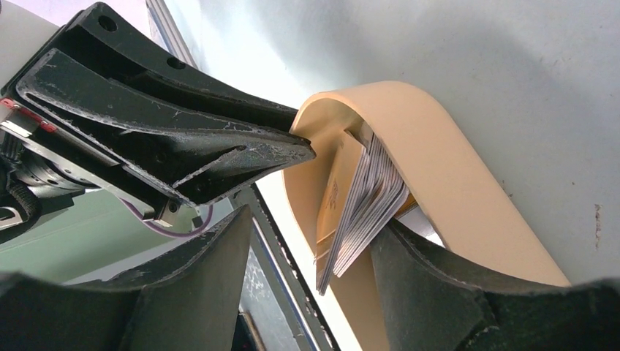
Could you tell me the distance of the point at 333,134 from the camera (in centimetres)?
16.5

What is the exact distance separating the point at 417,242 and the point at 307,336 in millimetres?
339

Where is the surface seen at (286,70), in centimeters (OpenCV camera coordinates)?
(-1.9, -7.6, 22.7)

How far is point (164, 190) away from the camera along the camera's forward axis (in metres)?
0.17

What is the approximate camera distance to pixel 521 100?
0.342 ft

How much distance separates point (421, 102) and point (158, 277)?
0.11 m

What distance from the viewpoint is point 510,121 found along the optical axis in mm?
109

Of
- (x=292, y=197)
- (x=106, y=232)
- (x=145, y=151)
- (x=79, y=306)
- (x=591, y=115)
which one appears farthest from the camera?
(x=106, y=232)

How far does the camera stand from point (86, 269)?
185.7 cm

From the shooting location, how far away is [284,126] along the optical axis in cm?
16.9

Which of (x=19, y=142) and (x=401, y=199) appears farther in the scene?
(x=19, y=142)

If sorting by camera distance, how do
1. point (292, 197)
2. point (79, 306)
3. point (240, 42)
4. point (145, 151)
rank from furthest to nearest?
point (240, 42) → point (292, 197) → point (145, 151) → point (79, 306)

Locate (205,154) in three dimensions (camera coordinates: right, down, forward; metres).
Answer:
(-0.058, -0.011, 0.168)

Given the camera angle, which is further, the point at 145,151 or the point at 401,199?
the point at 145,151

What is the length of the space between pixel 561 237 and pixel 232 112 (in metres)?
0.15

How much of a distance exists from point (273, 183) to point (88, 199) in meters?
1.44

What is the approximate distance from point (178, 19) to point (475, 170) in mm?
444

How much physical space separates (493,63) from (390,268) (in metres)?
0.08

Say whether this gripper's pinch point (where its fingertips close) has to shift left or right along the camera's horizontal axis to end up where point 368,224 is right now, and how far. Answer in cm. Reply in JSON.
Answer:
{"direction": "right", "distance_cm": 2.5}

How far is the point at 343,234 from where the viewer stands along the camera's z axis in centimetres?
13.9

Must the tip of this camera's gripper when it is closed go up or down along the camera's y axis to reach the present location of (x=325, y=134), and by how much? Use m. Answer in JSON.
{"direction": "up", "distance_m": 0.038}

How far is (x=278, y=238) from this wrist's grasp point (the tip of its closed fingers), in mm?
233

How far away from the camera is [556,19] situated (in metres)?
0.09

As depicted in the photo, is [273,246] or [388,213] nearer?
[388,213]

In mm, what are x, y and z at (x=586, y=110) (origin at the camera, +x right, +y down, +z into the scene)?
(80, -19, 91)

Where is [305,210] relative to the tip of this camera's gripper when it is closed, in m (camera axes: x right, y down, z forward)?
(-0.002, 0.004, 0.038)

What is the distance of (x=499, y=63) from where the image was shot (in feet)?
0.35
